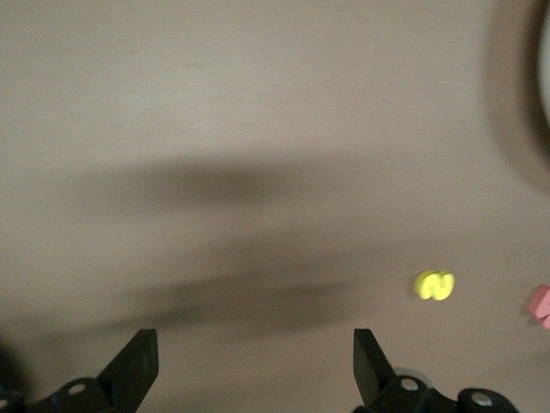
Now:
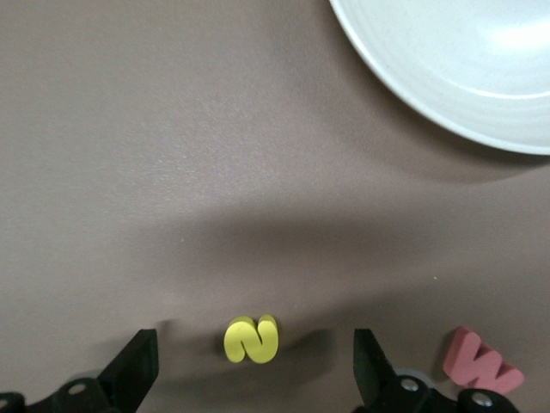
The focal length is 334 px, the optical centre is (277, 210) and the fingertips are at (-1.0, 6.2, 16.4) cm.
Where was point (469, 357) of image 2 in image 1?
[548, 303]
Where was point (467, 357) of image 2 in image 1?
[547, 303]
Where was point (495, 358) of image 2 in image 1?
out of view
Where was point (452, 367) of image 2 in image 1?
[536, 309]
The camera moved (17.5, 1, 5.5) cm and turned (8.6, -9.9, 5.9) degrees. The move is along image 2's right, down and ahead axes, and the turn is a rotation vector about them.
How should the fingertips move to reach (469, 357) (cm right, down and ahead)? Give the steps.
In image 1: (548, 303)
Lens distortion: small
Without the rotation = (548, 303) rotated by (-8.6, 9.9, -5.9) degrees = (695, 344)
Disparity in x = 695 - 469 = 226 px
Pixels from centre = 695 - 277 = 418 px
Depth = (focal length * move right - pixels from centre * move ahead) / disparity = (334 * 17.5 - 418 * 5.5) / 226 = (5845 - 2299) / 226 = 3546 / 226 = 15.7 cm
Right of the camera = (x - centre x) * depth / focal length = (469 - 277) * 15.7 / 334 = 9.0 cm
Down from the camera = (y - centre y) * depth / focal length = (357 - 210) * 15.7 / 334 = 6.9 cm
Offset = (right, down, depth) - fingertips = (9.0, 6.9, 15.7) - (-1.0, 6.2, 16.4) = (10.0, 0.7, -0.7) cm
Would closing now pinch that exact spot? no
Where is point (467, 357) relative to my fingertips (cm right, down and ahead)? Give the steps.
In image 1: (547, 303)
Lens distortion: small
Without the rotation = (547, 303) rotated by (-8.6, 9.9, -5.9) degrees = (694, 344)
Disparity in x = 694 - 467 = 227 px
Pixels from centre = 694 - 277 = 417 px
Depth = (focal length * move right - pixels from centre * move ahead) / disparity = (334 * 17.5 - 417 * 5.5) / 227 = (5845 - 2293.5) / 227 = 3551.5 / 227 = 15.6 cm
Right of the camera ~ 9.0 cm
Down from the camera ~ 7.0 cm
Offset = (right, down, depth) - fingertips = (9.0, 7.0, 15.6) - (-1.0, 6.2, 16.4) = (10.0, 0.8, -0.8) cm
Would closing now pinch that exact spot? no
